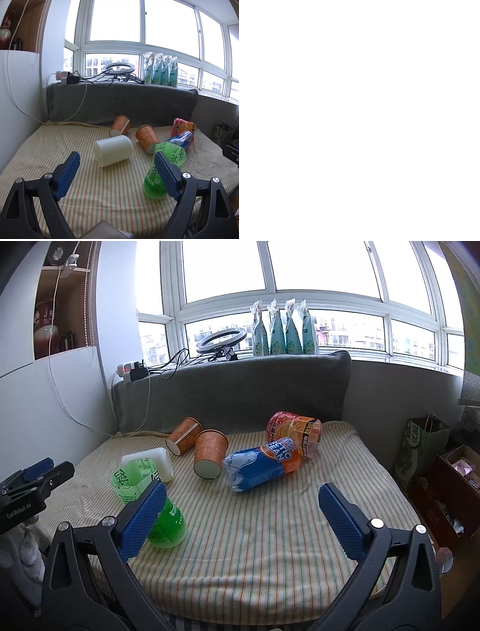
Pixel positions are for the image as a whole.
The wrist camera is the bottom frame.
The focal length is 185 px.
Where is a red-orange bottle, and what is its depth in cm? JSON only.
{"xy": [294, 430], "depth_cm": 33.8}
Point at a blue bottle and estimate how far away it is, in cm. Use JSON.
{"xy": [260, 463], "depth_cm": 28.7}
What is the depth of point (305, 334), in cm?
58.1
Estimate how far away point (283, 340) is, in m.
0.609
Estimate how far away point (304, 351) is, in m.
0.615
